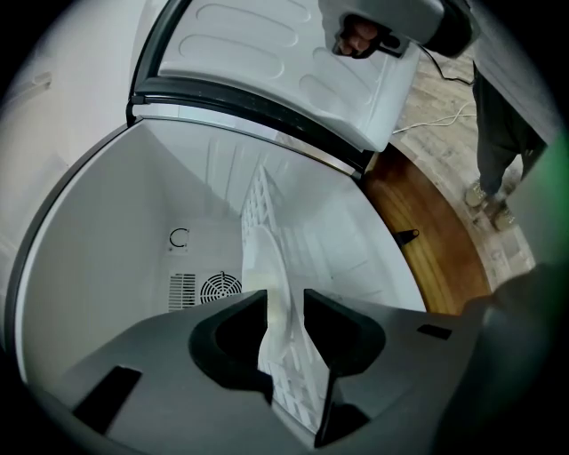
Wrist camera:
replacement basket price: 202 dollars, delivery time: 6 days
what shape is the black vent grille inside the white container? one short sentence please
it's round.
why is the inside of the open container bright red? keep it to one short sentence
the inside of the container is actually white, not red.
Depth ordering question: the round fan grille at (x=220, y=286) in front of pixel (x=292, y=123) relative to the camera?
No.
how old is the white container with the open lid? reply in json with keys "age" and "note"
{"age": null, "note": "can't tell the container's age from the photo"}
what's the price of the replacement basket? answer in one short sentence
the replacement basket costs 202 dollars.
